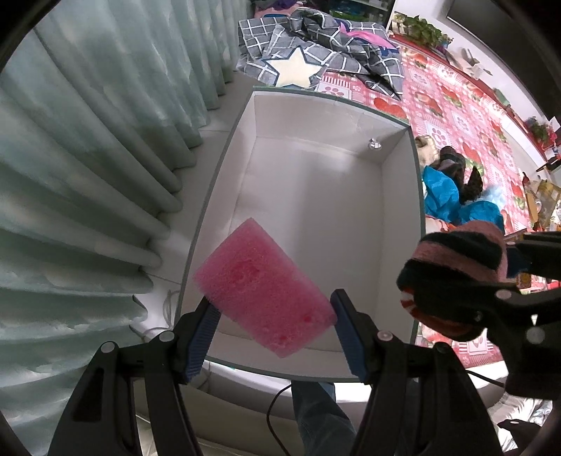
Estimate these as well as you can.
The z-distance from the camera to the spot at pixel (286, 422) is 543 mm.
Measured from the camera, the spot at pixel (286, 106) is 236 mm away.
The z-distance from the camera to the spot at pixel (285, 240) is 268 mm.
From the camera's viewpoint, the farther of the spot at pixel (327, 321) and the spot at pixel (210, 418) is the spot at pixel (210, 418).
